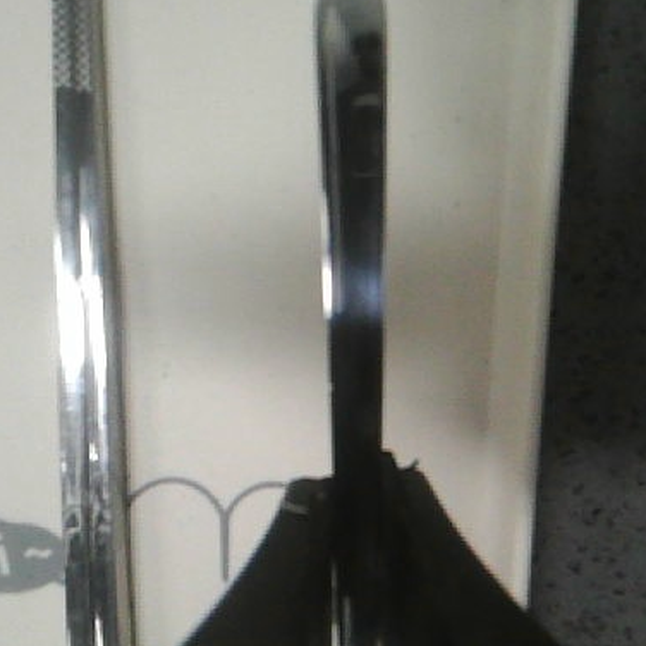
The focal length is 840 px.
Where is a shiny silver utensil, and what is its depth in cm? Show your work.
Location: (93, 437)
Opposite edges: (58, 325), (118, 323)
Span in pixels = √((118 − 58)² + (325 − 323)²) = 60 px
True span ≈ 1.3 cm
Depth = focal length × true span / span in pixels = 840 × 1.3 / 60 = 18.2 cm
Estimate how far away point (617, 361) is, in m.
0.17
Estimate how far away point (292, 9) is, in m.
0.15
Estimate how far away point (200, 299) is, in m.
0.17
